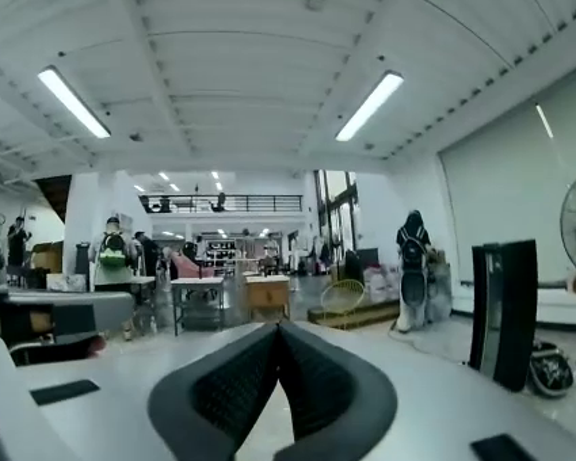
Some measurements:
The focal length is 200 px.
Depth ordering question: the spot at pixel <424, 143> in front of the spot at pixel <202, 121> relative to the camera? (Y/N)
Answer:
N.
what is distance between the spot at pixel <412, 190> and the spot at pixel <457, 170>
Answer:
0.84 m.
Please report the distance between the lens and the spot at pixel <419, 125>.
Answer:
2.55 m.
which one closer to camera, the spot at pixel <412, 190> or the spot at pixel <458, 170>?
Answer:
The spot at pixel <458, 170>.
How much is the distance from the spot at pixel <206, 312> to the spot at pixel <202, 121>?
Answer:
2.71 m.
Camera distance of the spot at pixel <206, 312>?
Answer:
2.87 m.
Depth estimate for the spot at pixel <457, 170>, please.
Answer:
2.51 m.
